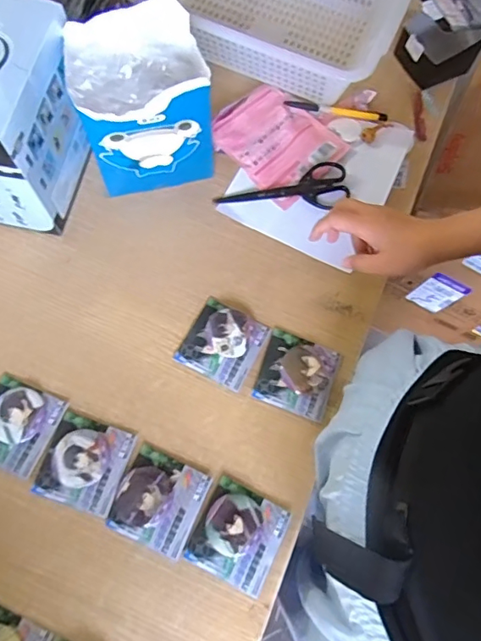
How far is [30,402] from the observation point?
566 mm

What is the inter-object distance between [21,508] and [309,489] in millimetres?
295

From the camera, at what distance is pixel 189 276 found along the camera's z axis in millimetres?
622

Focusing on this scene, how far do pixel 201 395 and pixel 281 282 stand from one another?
16.6 cm

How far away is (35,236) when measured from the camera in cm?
63.1

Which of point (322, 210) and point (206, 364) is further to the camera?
point (322, 210)

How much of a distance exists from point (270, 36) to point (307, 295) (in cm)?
42.3

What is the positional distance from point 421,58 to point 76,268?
1.791 feet

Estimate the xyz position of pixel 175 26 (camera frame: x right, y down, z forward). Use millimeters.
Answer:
(-70, -320, 531)

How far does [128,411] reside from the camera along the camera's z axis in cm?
57.7

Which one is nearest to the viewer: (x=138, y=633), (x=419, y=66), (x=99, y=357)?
(x=138, y=633)

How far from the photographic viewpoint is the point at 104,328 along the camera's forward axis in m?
0.602

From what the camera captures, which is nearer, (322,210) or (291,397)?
(291,397)

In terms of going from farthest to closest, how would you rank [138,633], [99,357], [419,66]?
[419,66], [99,357], [138,633]

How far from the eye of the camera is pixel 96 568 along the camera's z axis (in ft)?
1.752

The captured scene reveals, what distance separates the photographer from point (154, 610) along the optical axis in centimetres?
52.4

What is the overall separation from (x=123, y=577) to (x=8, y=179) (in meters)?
0.415

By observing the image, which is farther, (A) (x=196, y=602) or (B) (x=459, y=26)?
(B) (x=459, y=26)

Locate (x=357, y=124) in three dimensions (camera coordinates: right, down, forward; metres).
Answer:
(0.160, -0.268, 0.676)

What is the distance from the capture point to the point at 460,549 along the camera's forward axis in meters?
0.300

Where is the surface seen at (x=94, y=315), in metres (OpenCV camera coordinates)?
(-0.170, -0.009, 0.605)

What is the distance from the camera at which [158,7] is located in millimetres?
515

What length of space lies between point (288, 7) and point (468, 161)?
396 mm
